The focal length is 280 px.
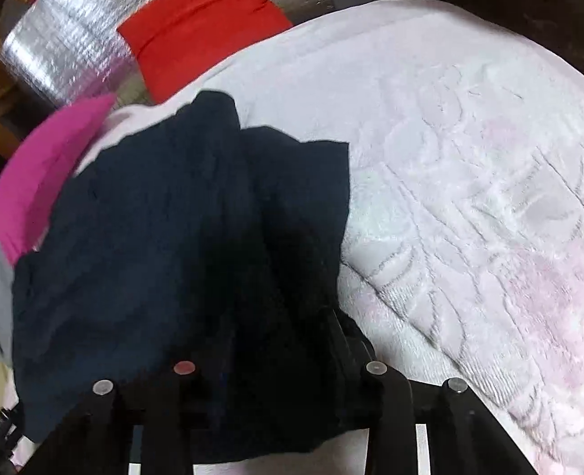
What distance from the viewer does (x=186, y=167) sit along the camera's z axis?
21.7 cm

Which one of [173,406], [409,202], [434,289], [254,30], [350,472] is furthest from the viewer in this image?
[254,30]

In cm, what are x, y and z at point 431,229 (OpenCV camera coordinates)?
(8.5, -0.5, 15.5)

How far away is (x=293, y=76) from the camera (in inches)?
12.43

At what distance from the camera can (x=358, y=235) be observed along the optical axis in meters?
0.171

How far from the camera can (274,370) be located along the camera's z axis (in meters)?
0.122

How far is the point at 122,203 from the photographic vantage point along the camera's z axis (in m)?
0.226

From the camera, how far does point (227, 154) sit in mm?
197

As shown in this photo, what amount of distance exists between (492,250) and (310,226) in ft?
0.364

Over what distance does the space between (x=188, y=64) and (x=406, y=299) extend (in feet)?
2.083

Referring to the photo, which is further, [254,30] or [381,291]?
[254,30]

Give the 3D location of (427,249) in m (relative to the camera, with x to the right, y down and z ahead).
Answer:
(0.080, 0.007, 0.150)

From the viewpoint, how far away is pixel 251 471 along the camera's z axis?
0.110 m

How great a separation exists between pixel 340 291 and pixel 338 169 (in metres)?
0.082

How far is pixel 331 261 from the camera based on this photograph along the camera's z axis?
15.1 cm

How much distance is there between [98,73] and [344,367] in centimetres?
99.3

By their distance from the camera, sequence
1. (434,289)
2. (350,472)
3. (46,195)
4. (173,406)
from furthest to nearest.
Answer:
1. (46,195)
2. (434,289)
3. (350,472)
4. (173,406)

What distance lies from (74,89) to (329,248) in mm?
997

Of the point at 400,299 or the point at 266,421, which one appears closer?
the point at 266,421

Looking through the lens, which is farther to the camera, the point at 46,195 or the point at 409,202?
the point at 46,195

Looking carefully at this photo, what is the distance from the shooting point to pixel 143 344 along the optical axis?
6.07 inches

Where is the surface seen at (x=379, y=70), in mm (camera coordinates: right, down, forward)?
(99, -181, 254)

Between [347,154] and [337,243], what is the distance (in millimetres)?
74
